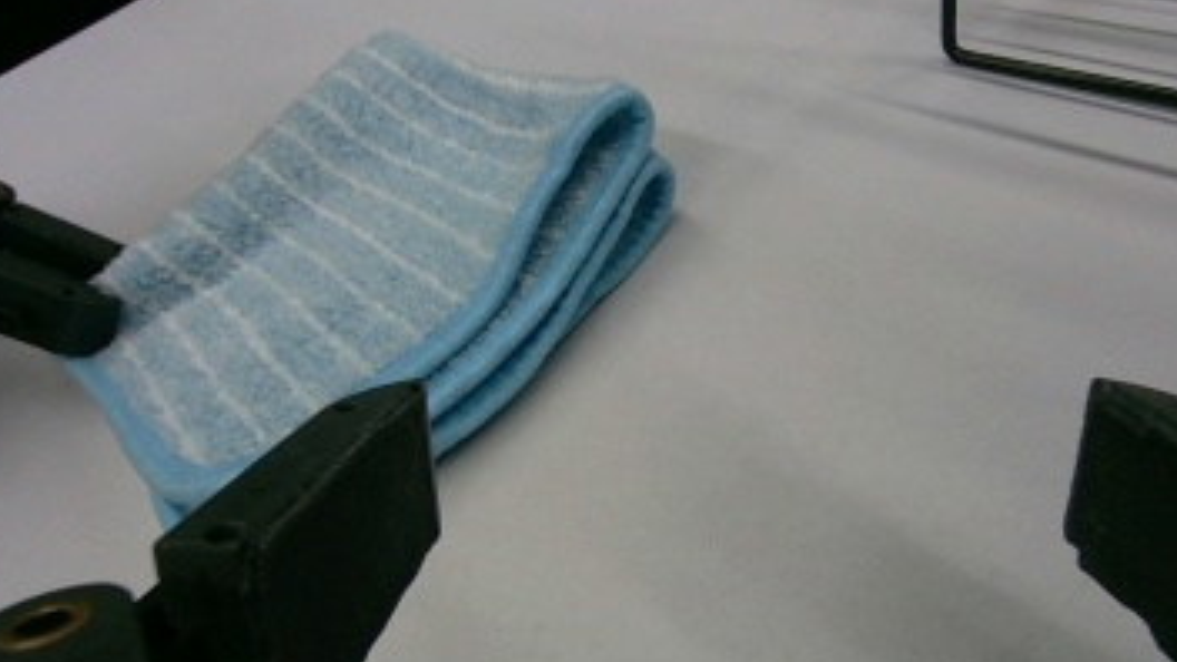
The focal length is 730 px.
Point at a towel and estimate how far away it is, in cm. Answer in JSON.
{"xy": [436, 212], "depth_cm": 21.0}
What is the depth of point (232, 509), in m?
0.064
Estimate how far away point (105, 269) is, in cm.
22.0
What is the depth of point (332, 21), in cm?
37.1
